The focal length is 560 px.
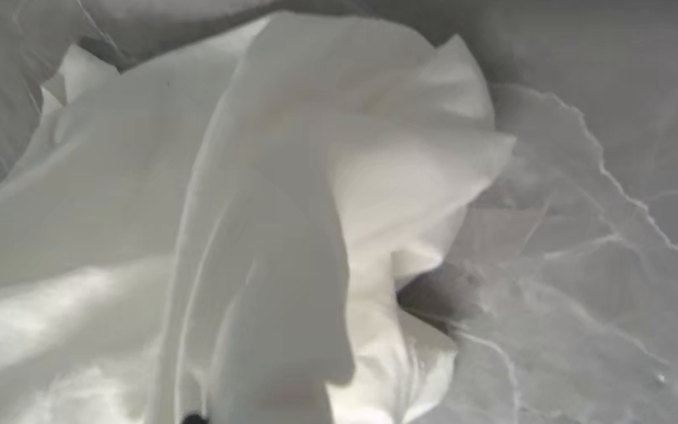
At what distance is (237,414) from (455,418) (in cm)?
22.0

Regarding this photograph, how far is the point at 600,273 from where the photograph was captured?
0.274m

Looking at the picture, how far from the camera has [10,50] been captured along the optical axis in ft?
1.214

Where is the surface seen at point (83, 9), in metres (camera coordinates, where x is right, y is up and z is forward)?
(-0.174, 0.130, 0.350)

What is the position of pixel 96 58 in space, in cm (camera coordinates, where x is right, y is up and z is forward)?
(-15.9, 9.5, 34.4)

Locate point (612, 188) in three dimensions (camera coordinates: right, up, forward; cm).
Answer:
(11.0, 1.2, 27.1)

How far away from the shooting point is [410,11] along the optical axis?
29.0cm

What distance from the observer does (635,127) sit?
26.8cm

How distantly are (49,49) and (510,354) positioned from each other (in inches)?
12.89

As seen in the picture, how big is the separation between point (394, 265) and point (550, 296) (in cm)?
7.1

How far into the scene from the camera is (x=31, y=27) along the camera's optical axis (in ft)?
1.194

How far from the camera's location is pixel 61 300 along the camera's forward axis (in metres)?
0.174

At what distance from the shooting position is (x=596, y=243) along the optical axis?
0.274 metres

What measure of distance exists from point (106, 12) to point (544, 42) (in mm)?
258

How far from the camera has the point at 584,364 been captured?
0.276 meters

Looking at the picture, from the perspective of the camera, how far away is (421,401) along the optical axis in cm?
27.5

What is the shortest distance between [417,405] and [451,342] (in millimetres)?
32

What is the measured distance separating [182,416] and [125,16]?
1.000ft
